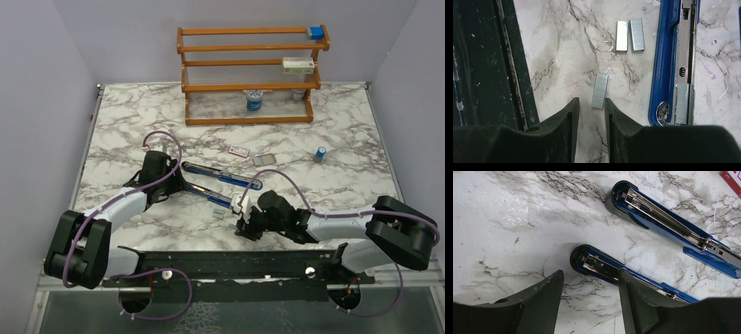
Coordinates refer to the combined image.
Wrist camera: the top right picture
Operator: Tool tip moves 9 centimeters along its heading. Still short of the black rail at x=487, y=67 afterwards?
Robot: No
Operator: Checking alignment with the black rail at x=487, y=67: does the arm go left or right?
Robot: left
